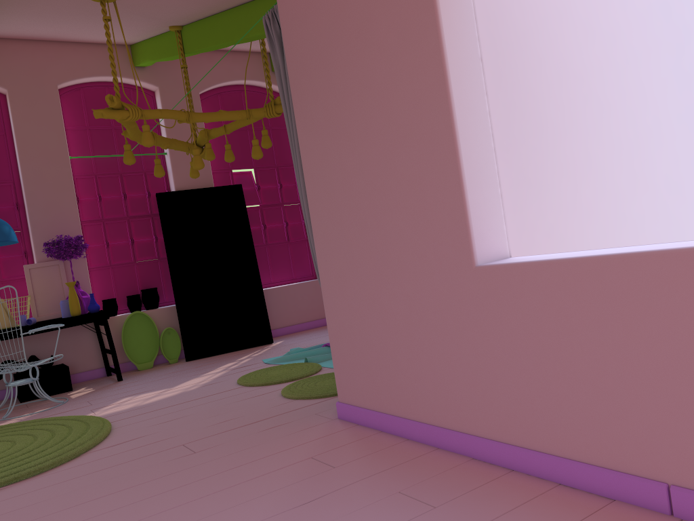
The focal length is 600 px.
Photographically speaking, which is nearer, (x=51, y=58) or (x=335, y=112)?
(x=335, y=112)

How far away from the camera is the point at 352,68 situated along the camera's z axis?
10.8ft

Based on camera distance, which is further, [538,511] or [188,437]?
[188,437]

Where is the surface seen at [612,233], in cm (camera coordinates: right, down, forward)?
(151, -20, 343)

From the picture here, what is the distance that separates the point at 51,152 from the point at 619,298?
6.94 metres

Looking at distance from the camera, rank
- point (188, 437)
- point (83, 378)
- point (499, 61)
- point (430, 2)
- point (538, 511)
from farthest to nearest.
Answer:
point (83, 378)
point (188, 437)
point (499, 61)
point (430, 2)
point (538, 511)

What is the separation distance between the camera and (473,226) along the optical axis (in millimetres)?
2737

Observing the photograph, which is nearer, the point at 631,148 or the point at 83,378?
the point at 631,148

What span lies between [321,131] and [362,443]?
1842 mm

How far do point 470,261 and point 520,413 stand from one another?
2.31 feet

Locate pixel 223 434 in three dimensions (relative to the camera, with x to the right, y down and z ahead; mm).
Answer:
(-822, 1109, 3995)

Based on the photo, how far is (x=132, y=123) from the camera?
5061mm

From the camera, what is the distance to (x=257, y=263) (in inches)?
347

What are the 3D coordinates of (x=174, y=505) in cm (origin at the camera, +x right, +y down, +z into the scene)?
(-83, 114, 288)

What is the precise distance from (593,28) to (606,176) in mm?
847

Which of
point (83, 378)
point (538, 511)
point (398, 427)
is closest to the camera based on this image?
point (538, 511)

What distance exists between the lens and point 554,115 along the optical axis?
321cm

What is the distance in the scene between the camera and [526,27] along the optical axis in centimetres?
313

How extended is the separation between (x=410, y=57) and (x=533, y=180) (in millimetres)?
882

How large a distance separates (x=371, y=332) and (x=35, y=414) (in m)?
3.87

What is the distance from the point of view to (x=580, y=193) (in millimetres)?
3292

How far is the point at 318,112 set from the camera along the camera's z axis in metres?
3.64

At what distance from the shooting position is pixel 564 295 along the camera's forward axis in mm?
2346
